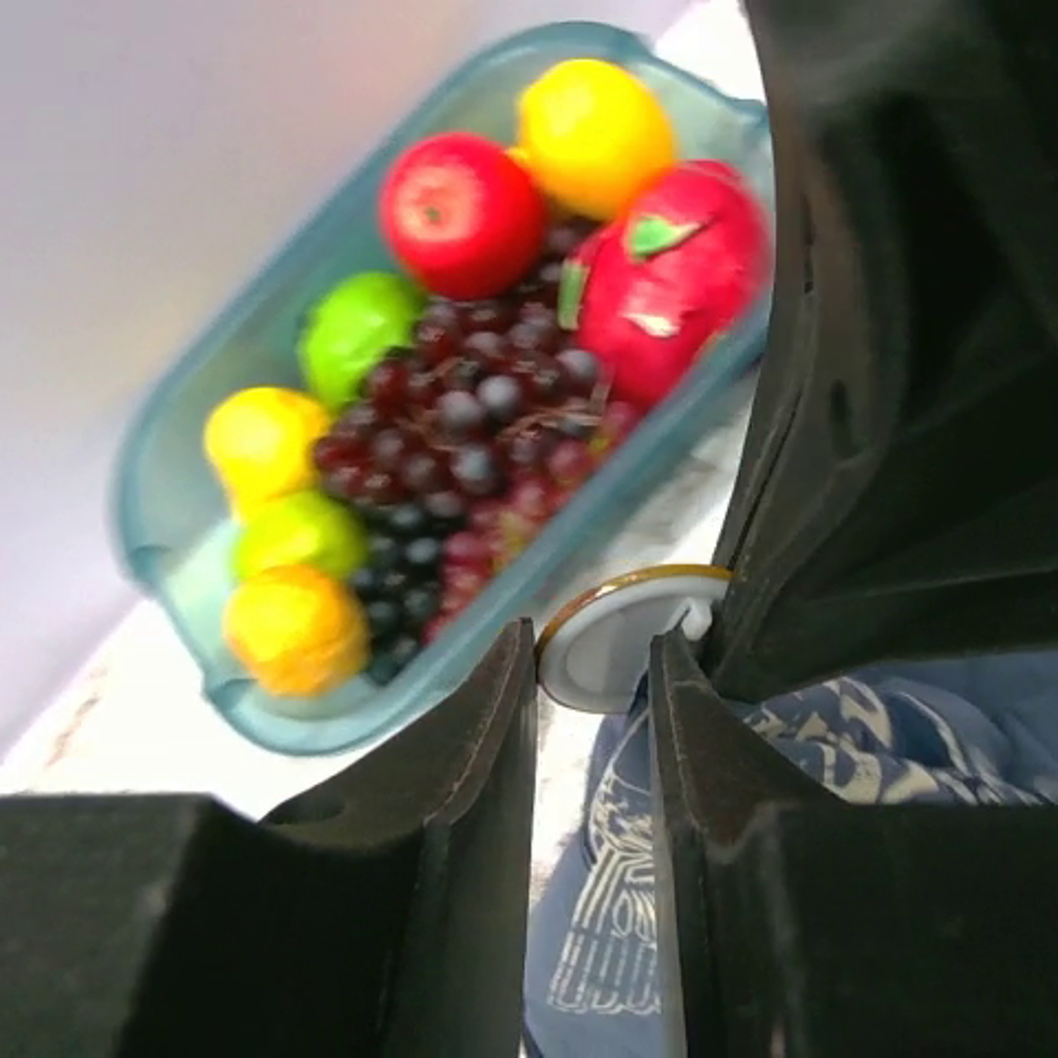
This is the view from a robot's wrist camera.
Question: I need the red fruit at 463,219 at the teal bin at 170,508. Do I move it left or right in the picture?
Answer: left

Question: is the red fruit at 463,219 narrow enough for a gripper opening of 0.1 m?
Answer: yes

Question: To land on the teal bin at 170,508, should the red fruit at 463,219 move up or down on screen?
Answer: down

